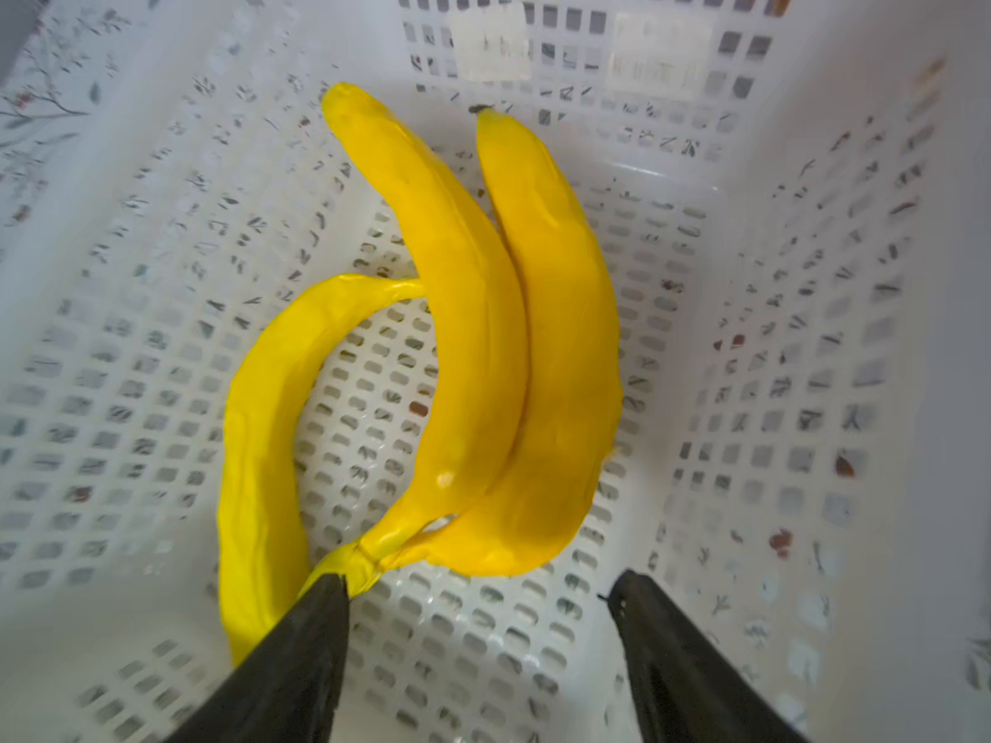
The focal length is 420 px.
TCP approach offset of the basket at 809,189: 9 cm
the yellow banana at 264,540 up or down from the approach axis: Down
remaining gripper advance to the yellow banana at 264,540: 6 cm
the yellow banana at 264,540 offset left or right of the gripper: Left 9 cm
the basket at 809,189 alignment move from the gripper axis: Right 11 cm / up 7 cm
